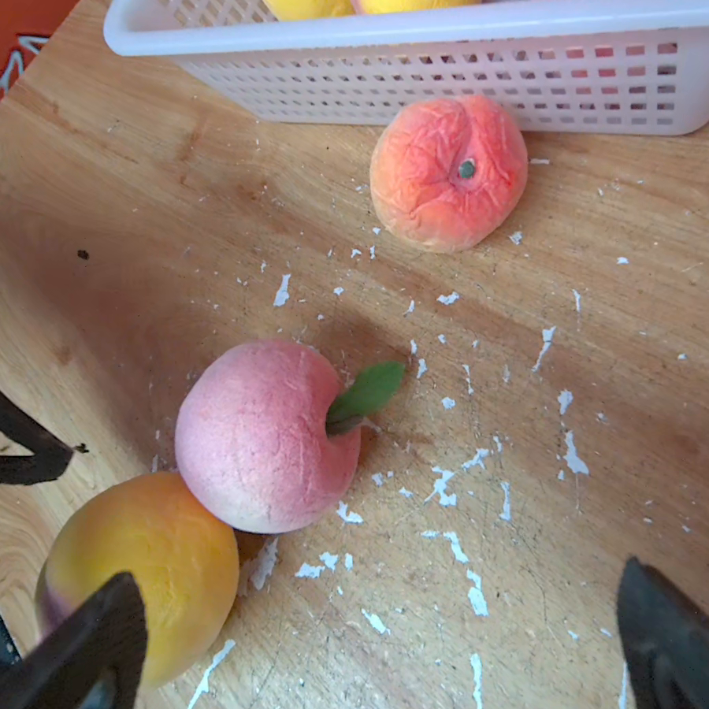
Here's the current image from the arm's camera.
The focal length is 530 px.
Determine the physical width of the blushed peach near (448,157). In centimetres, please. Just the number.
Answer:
7.0
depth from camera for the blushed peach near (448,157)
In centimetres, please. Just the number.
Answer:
22.3
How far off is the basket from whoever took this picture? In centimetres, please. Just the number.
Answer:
19.9
